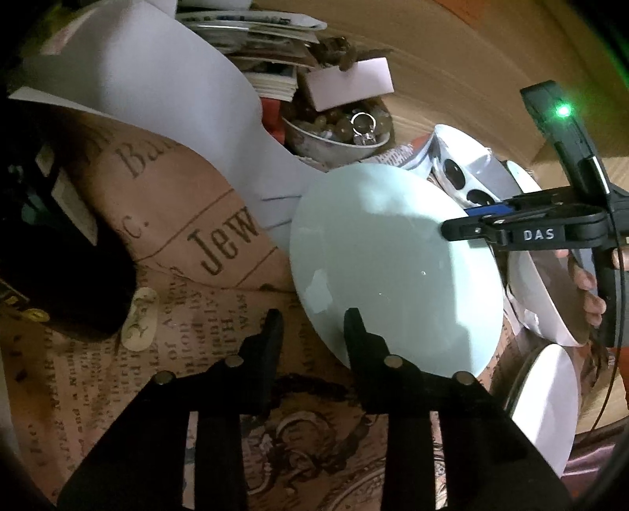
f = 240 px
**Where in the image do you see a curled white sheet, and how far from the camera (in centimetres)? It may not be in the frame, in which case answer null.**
(157, 98), 7.1 centimetres

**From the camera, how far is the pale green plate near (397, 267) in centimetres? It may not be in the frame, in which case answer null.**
16.3 centimetres.

